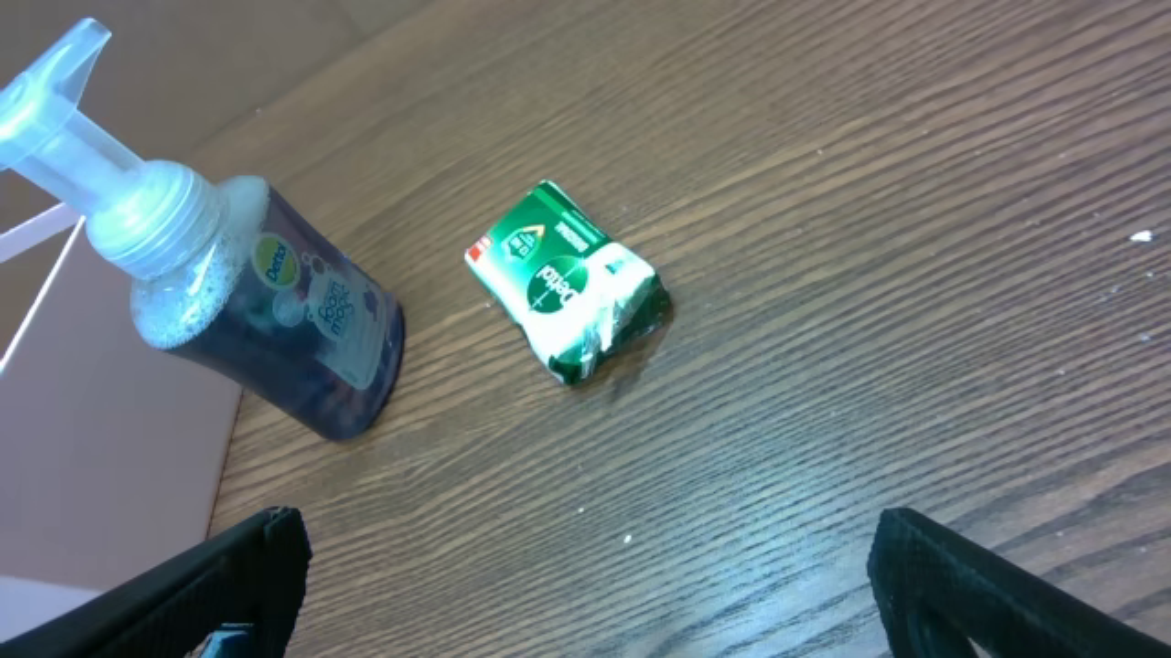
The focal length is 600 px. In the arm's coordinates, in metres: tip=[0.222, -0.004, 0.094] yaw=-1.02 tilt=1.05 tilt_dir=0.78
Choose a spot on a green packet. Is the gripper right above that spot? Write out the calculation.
Green packet: pixel (579, 291)
Going straight down, the gripper lands at: (713, 626)
Error right in the picture ~ -0.034 m
Error up in the picture ~ 0.116 m
Picture right, in the arm's axes = (cos(yaw), sin(yaw)) = (cos(-1.02), sin(-1.02)) = (0.523, -0.852)
Picture up, in the arm's axes = (-sin(yaw), cos(yaw)) = (0.852, 0.523)
Move = error right * picture right + error up * picture up = -0.034 * (0.523, -0.852) + 0.116 * (0.852, 0.523) = (0.081, 0.090) m
New position = tip + move = (0.222, -0.004) + (0.081, 0.090) = (0.303, 0.086) m
Length of the move = sqrt(0.081**2 + 0.090**2) = 0.121 m
Lined up (within 0.02 m)? 0.121 >= 0.02, so no
